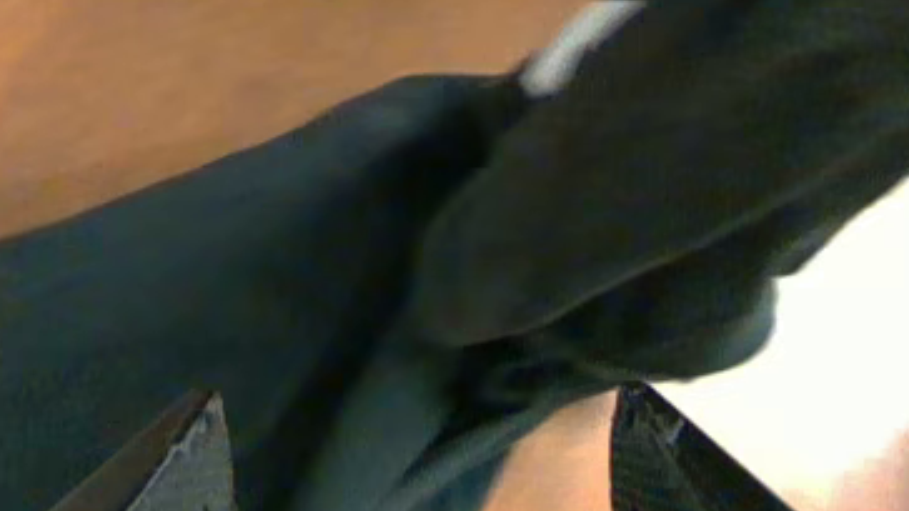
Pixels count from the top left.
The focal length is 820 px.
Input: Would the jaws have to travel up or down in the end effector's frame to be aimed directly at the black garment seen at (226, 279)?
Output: Down.
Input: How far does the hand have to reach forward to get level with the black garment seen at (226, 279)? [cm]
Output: Roughly 23.9 centimetres.
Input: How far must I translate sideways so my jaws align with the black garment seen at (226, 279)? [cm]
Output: 9.2 centimetres to the left.
